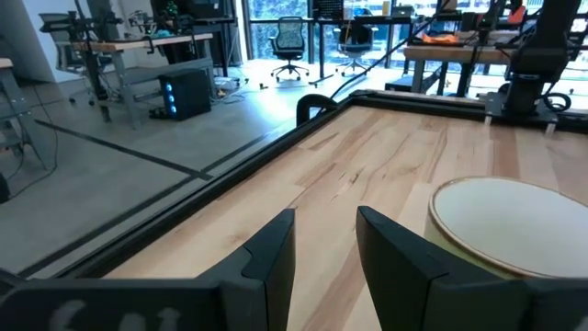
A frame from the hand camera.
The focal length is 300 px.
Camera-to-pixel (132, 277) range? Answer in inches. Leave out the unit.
11.4
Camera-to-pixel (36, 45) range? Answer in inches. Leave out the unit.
173.4
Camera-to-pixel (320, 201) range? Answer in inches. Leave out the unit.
15.6
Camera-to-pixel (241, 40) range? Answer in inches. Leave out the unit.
207.7
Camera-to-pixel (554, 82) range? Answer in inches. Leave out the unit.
21.5
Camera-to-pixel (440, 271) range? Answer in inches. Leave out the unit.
2.4
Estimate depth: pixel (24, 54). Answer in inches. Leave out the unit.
180.1
